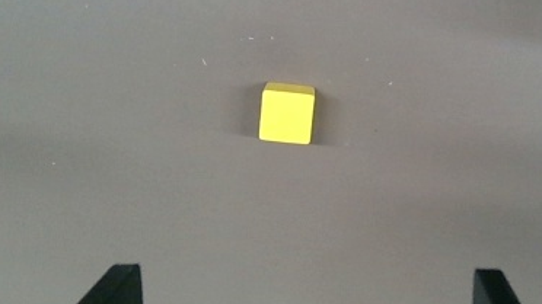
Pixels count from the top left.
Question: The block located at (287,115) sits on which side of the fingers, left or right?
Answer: Left

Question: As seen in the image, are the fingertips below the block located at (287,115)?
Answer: Yes

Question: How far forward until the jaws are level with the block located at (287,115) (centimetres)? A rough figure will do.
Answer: 36 cm

